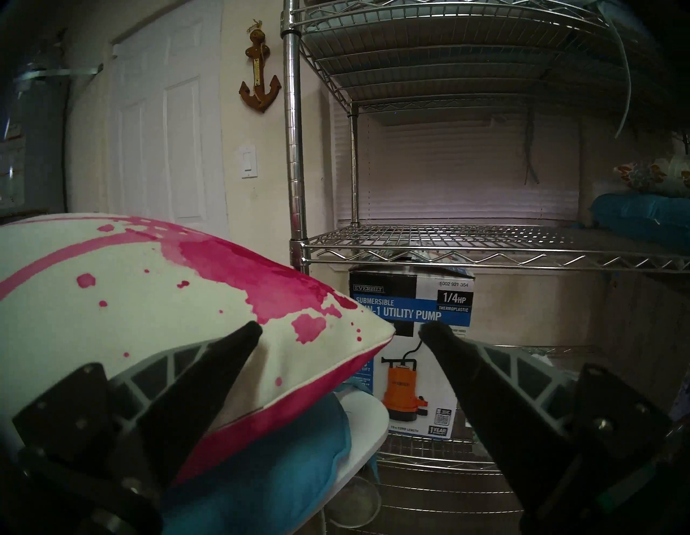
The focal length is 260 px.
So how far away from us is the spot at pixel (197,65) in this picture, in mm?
933 mm
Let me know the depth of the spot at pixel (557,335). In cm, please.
80.0 cm
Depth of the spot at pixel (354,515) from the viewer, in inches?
25.5 in
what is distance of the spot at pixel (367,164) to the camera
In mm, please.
939 mm
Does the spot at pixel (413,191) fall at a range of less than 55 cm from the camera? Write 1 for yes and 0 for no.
0
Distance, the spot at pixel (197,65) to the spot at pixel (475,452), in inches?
60.8 in
